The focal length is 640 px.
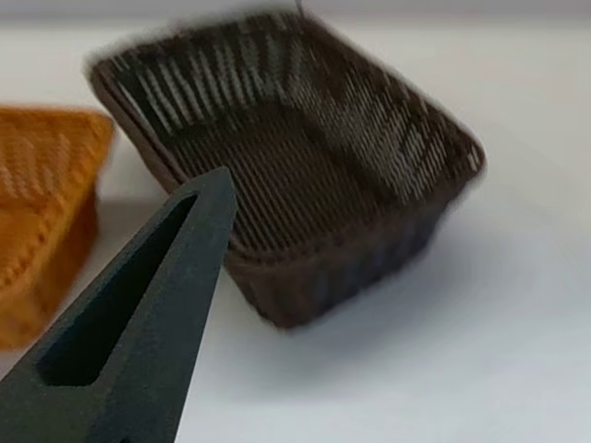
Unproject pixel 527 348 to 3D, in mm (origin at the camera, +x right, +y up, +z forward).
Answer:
(166, -92, 439)

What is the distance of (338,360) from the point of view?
1.484ft

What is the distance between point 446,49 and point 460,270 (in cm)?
34.1

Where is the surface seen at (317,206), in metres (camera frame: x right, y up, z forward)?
(0.021, 0.013, 0.540)

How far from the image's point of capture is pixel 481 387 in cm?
42.3

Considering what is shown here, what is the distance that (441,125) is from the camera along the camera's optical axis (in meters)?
0.46

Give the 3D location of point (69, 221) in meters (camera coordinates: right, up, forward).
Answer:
(-0.143, 0.000, 0.455)

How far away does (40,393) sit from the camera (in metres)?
0.08

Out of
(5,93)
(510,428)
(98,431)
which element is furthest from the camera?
(5,93)

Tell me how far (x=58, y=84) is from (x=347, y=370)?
472mm

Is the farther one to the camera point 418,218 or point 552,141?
point 552,141

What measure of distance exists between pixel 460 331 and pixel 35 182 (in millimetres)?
354

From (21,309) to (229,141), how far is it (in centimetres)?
23.7

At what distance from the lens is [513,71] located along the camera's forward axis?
69.0 cm

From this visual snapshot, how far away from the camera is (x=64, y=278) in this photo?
50.7 centimetres

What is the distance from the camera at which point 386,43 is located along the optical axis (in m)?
0.75

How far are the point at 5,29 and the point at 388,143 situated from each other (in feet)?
1.75

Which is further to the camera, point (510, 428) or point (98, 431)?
point (510, 428)

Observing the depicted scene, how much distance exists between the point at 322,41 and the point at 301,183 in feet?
0.41

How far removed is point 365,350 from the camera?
1.496 ft

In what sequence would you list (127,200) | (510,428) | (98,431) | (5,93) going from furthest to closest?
(5,93) > (127,200) > (510,428) > (98,431)

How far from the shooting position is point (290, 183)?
56.4 centimetres

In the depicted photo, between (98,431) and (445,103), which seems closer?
(98,431)
